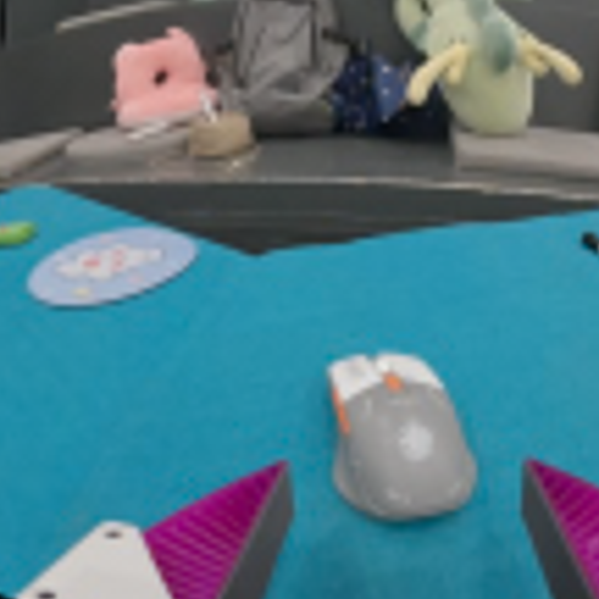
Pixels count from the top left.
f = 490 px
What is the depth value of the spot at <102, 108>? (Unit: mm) approx. 1445 mm
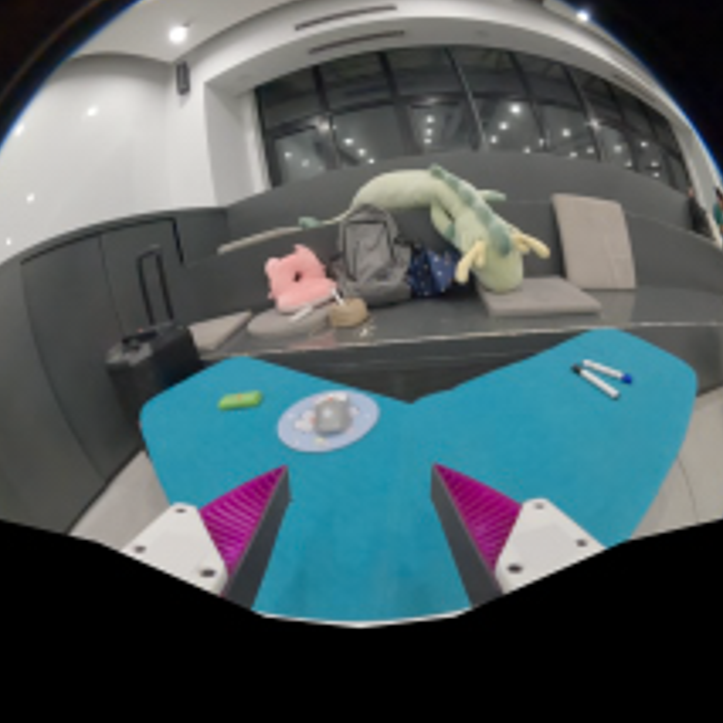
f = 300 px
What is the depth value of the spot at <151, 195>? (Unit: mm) approx. 1795 mm
